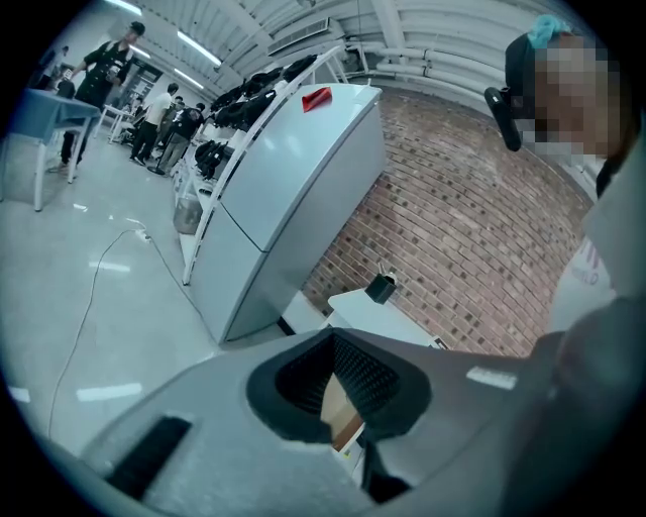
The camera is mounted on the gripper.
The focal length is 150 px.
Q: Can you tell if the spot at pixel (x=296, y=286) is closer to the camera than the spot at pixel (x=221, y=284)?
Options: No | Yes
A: No
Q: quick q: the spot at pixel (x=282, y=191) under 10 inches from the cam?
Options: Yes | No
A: No
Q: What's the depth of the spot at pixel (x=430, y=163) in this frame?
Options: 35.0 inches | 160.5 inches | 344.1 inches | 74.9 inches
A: 35.0 inches
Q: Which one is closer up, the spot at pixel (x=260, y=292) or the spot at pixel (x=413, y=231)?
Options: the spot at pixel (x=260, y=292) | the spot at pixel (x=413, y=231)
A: the spot at pixel (x=260, y=292)
